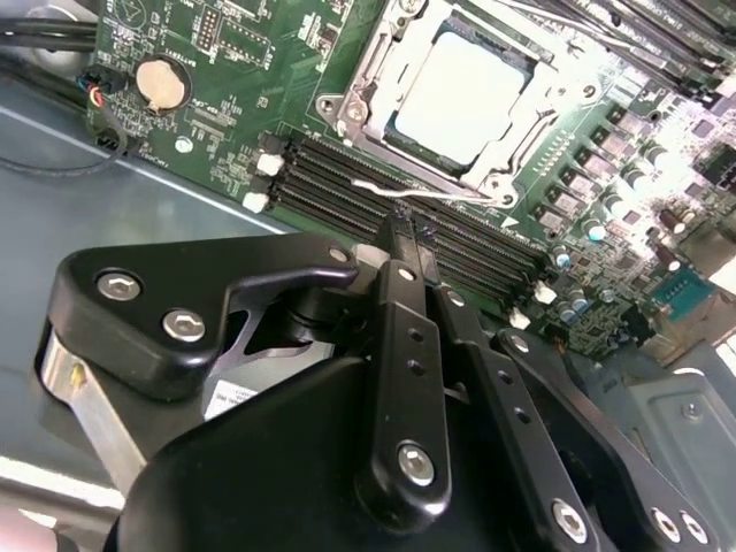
(1) What does the cpu measure across?
Solution: 42 mm
(2) i need the depth for the cpu
Solution: 184 mm
